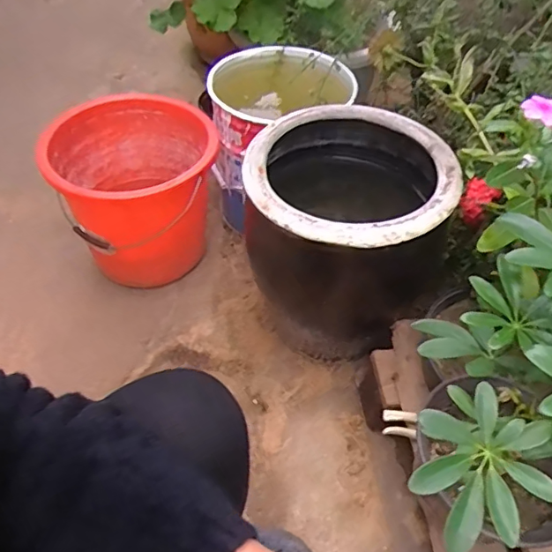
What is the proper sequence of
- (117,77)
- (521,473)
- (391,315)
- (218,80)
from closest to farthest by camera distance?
(521,473) → (391,315) → (218,80) → (117,77)

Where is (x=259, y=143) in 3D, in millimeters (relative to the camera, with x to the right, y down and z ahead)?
(-25, -207, 819)

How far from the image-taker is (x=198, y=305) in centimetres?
109.8

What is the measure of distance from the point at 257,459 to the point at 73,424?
23.51 inches

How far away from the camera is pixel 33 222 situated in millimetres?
1159

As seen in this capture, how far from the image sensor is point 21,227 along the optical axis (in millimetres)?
1156

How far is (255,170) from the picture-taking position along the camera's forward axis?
0.784 m

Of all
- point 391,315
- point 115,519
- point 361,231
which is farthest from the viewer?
point 391,315

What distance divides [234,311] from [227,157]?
316 mm

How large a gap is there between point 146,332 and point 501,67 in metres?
0.807

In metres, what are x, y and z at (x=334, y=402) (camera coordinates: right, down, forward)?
(0.108, 0.233, 0.966)

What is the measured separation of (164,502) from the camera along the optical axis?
1.016ft

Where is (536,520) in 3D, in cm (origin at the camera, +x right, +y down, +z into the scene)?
(29.0, 27.2, 58.4)

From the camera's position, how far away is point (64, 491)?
31.4 cm

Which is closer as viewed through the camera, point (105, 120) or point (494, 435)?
point (494, 435)

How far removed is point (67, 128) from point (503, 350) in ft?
2.735

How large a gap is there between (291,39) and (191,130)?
1.123 ft

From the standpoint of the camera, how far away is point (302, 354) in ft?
3.298

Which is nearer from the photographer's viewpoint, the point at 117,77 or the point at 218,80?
the point at 218,80

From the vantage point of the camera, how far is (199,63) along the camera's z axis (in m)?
1.623

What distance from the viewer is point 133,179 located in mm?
1144

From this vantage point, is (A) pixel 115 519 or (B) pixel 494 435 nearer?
(A) pixel 115 519

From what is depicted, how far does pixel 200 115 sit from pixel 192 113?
1.9 centimetres
